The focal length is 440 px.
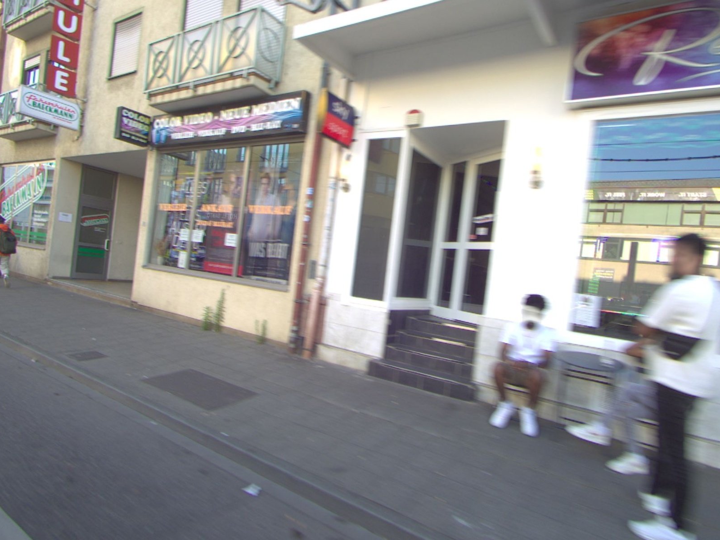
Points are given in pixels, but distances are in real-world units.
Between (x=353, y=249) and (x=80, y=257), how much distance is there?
9.84m

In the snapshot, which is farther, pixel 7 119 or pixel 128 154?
pixel 7 119

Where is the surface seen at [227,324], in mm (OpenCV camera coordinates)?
(-2254, 900, 7607)

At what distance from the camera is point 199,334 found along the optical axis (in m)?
7.53

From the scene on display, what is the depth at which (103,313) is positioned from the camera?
8.64 metres

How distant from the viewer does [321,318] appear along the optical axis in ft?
20.9

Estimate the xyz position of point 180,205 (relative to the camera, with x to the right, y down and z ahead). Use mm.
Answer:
(-3711, -1273, 9303)

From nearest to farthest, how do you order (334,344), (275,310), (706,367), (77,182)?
(706,367), (334,344), (275,310), (77,182)

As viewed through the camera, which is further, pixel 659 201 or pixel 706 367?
pixel 659 201

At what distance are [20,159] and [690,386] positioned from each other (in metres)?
16.4

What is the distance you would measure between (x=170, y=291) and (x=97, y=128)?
4754 millimetres

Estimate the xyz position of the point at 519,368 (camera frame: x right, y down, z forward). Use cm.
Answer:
(148, 88, 406)

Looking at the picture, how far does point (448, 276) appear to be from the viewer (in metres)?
7.08

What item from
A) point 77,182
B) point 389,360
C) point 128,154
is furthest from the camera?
point 77,182

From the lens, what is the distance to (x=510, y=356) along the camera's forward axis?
175 inches

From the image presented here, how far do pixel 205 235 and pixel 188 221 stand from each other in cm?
68

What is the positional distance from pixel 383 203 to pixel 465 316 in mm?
1902

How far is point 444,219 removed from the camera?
692 centimetres

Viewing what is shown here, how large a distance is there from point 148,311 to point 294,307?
4030 mm

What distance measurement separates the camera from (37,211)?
12.6 meters

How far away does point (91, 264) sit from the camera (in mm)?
12532

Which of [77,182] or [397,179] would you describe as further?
[77,182]

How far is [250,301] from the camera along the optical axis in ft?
24.0
